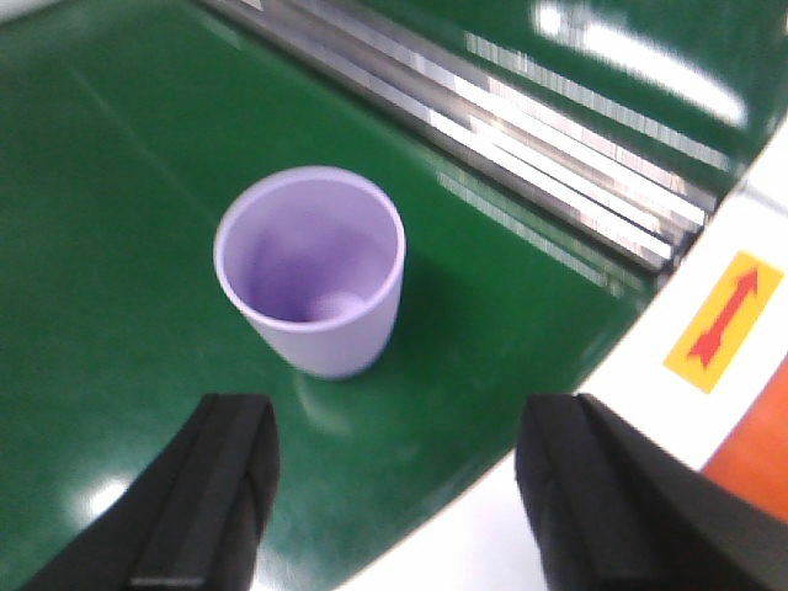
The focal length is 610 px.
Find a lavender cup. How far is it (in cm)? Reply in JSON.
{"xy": [310, 272], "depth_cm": 31.8}
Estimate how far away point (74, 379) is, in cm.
32.9
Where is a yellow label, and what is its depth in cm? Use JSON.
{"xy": [720, 323], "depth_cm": 28.7}
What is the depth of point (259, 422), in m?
0.104
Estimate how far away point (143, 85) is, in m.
0.423
